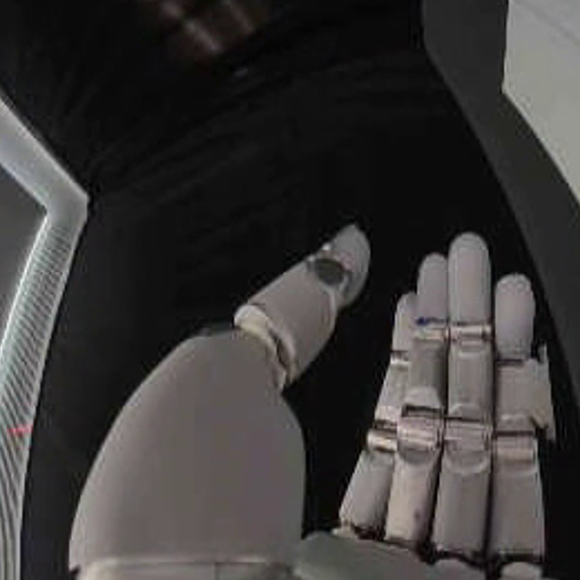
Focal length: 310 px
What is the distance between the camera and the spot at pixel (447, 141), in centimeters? 79.6 cm.
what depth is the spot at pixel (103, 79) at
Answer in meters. 1.211 m.
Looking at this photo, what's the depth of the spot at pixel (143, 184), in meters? 1.366 m.
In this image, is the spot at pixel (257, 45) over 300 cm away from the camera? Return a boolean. False
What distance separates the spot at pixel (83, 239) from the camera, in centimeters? 145.1 cm.
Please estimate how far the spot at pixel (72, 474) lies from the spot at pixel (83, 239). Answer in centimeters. 100.3 cm.
